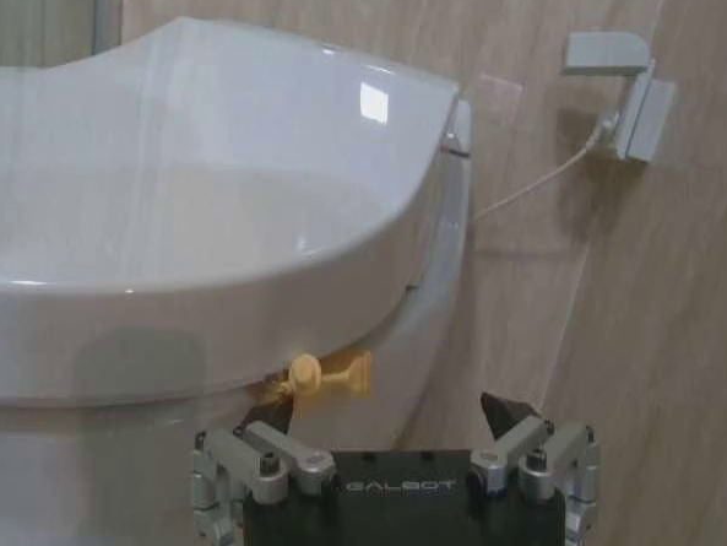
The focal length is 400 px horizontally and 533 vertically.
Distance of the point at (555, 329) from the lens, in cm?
about 74.3 cm
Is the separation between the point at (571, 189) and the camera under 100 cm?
yes
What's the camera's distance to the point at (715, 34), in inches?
about 20.7 in
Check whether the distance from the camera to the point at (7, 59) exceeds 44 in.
no
